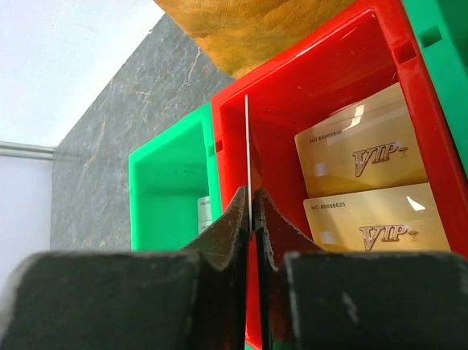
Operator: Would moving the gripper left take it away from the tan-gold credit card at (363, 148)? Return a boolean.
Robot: true
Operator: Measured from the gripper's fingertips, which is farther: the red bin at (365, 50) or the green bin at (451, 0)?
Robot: the green bin
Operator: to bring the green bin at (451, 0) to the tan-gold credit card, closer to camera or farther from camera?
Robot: farther
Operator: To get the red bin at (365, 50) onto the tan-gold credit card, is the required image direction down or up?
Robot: down
